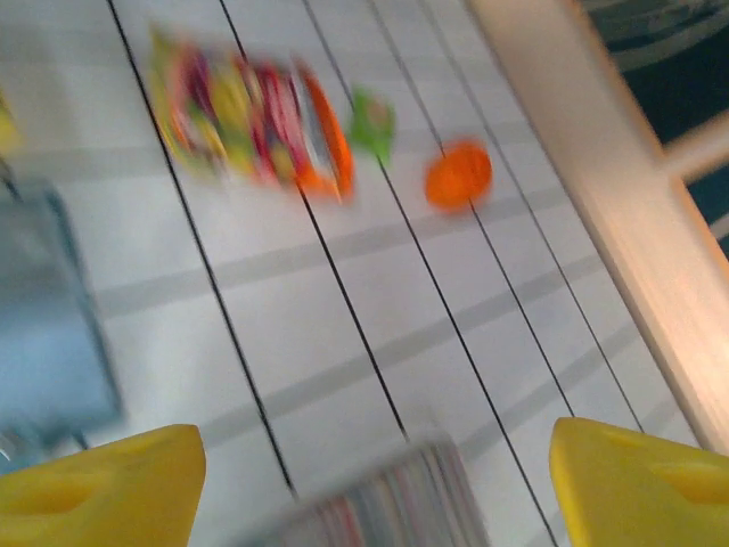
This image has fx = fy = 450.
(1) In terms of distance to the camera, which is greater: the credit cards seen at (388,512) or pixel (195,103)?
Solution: Pixel (195,103)
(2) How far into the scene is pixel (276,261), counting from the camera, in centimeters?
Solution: 35.0 cm
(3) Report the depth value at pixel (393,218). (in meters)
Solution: 0.430 m
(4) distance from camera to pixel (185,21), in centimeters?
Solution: 39.0 cm
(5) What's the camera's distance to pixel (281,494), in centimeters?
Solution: 29.0 cm
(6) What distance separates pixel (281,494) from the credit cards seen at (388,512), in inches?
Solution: 2.9 in
